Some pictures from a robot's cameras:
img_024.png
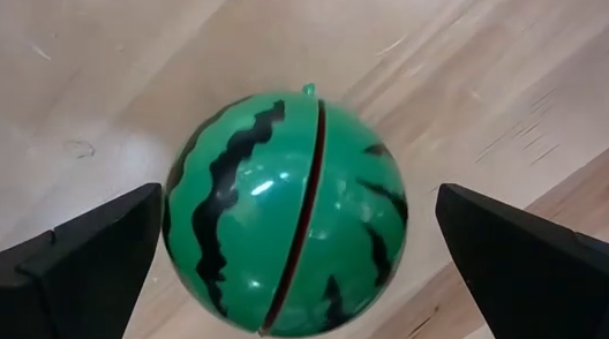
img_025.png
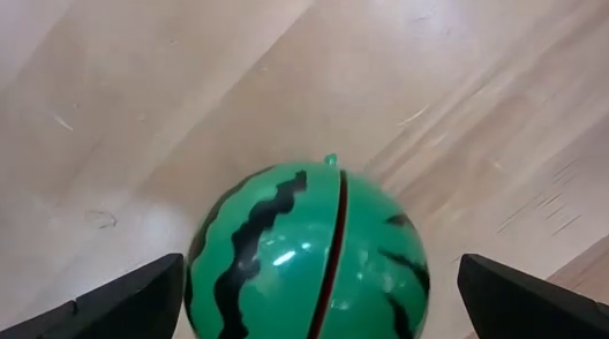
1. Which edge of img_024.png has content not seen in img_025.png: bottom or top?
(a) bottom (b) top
a
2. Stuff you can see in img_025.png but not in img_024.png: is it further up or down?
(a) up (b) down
a
